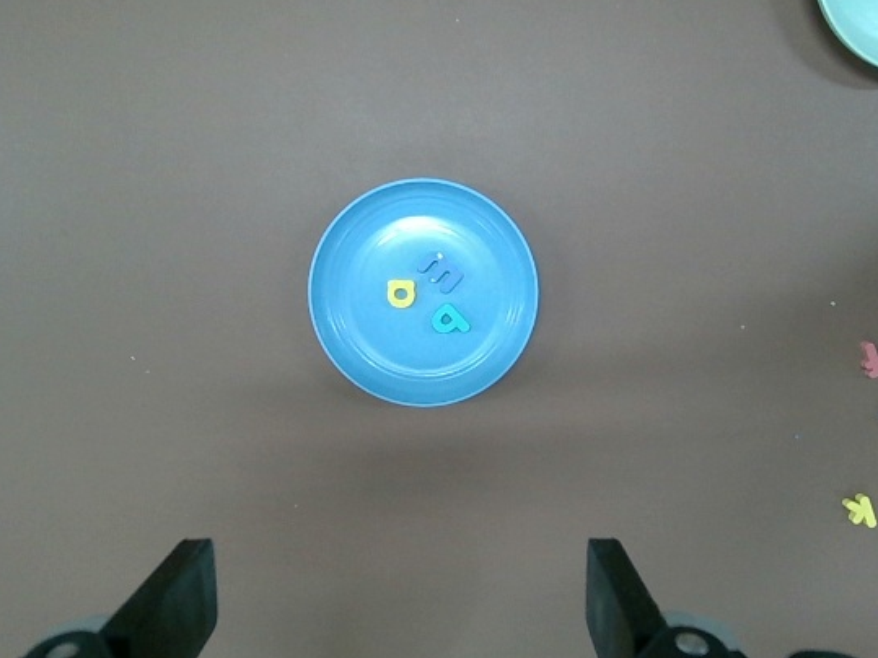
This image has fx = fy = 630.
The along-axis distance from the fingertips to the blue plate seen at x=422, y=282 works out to 39.8 cm.
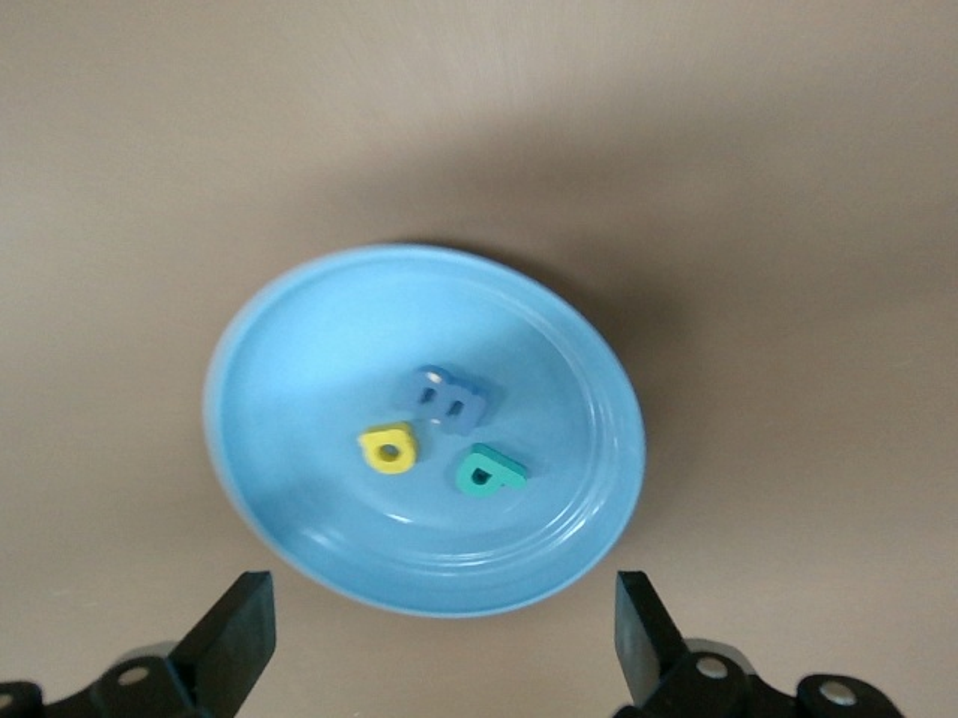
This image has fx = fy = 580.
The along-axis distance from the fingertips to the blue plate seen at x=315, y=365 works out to 10.5 cm.
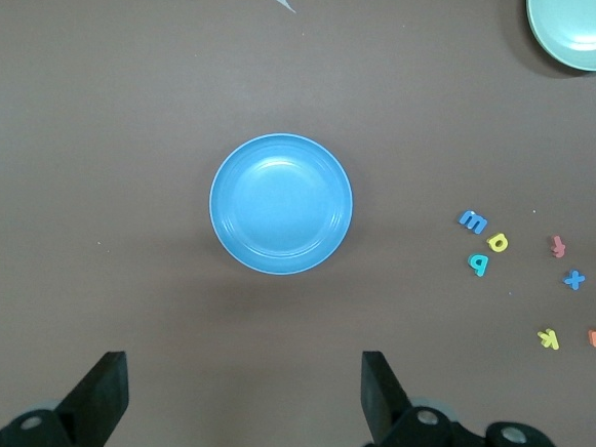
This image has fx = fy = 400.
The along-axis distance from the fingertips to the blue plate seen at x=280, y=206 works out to 40.5 cm.
